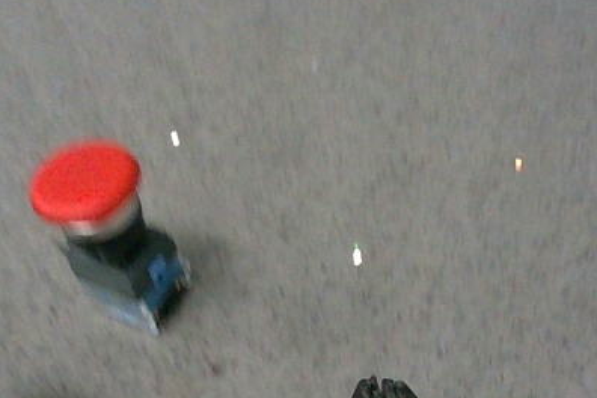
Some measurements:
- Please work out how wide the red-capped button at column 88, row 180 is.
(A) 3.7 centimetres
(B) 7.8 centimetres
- A
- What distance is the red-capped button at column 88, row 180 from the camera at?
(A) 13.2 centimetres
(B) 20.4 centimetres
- B
